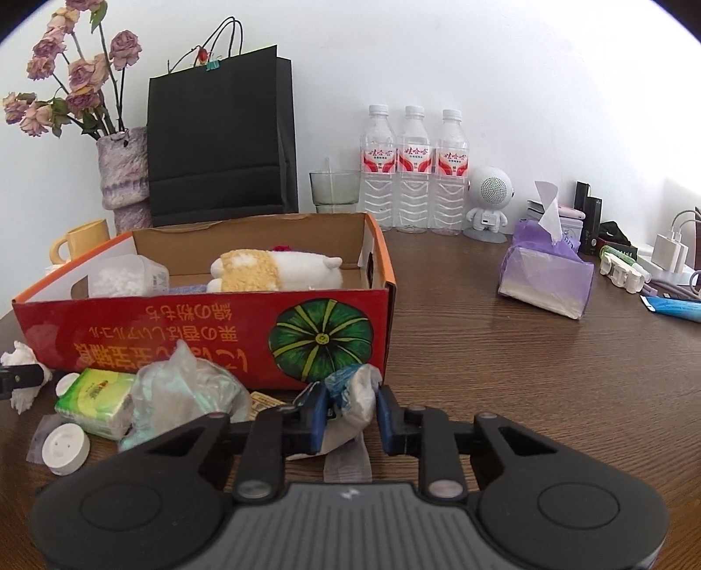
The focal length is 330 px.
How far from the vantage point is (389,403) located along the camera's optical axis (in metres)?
0.11

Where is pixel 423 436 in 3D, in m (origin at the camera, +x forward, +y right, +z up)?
(0.079, 0.019, -0.031)

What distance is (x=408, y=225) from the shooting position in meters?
0.56

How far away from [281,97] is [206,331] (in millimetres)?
425

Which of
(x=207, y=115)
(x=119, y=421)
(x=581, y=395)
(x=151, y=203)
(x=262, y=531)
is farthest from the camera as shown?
(x=151, y=203)

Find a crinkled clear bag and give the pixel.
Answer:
(185, 386)

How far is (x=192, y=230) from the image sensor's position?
0.37 m

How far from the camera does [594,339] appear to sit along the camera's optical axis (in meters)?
0.26

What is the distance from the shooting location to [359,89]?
47.8 centimetres

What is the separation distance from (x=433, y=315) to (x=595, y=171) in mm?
580

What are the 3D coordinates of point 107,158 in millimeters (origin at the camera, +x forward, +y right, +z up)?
(422, -451, 293)

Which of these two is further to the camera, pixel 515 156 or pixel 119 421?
pixel 515 156

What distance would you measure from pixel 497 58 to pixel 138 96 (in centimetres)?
72.9

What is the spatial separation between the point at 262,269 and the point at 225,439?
20.2 cm

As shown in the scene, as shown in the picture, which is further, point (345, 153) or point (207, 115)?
point (345, 153)

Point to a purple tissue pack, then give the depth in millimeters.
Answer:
(548, 281), 291 millimeters

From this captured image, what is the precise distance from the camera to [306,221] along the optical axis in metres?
0.37

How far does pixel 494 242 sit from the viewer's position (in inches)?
20.80

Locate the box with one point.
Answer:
[176,334]

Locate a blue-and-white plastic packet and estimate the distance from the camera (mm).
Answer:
(355, 386), 128 mm

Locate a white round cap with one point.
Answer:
(66,448)

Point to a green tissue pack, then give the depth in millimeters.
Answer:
(95,395), 166 millimeters

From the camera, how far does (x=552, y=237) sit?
277mm
